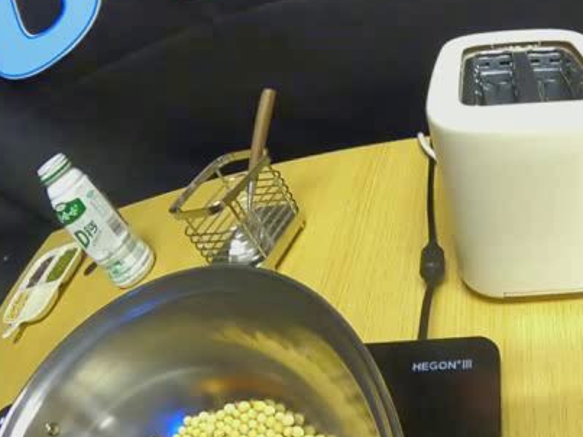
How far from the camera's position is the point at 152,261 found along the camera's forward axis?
23.03 inches

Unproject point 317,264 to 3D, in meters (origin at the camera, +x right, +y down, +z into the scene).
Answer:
(0.025, 0.048, 0.436)

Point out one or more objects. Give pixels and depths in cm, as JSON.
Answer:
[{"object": "black induction cooktop", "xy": [453, 402], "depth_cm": 20.7}, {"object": "white toaster", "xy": [533, 164], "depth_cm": 21.8}, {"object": "pot", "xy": [177, 345], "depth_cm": 23.9}]

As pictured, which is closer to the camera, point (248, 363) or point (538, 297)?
point (248, 363)

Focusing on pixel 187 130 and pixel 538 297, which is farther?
pixel 187 130

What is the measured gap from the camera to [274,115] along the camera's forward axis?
72.1 cm

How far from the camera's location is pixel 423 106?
65.3 centimetres

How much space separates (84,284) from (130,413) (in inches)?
18.15

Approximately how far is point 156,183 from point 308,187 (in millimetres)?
408

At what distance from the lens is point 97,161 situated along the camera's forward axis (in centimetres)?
85.7

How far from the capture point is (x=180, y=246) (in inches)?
23.31

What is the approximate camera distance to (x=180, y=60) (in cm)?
69.2

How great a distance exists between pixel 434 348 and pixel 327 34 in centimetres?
53.8

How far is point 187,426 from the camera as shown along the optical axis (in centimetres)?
23.5

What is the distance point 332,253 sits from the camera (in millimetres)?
439

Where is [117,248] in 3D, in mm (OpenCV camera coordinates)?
(-214, 27, 541)

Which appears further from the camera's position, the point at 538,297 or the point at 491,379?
the point at 538,297

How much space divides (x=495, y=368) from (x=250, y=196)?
0.299m
